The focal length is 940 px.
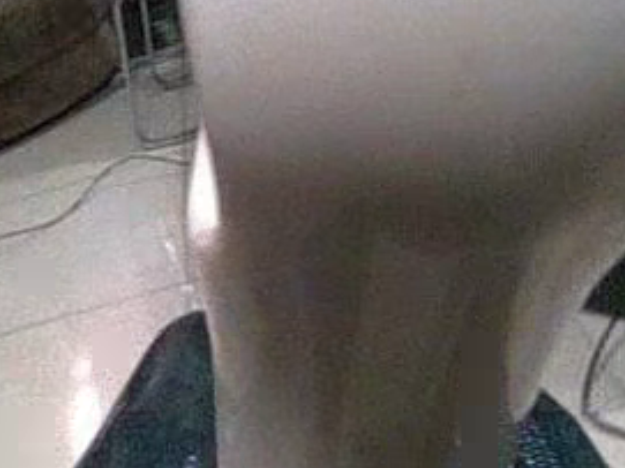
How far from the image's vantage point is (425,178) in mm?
59

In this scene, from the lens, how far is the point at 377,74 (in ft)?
0.191

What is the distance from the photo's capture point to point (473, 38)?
5.8 centimetres

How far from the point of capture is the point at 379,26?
58 millimetres

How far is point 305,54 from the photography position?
5.9 centimetres

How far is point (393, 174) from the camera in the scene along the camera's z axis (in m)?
0.059

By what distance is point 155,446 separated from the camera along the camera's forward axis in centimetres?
6.2

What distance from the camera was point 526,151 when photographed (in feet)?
0.195

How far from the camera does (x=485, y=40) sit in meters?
0.058
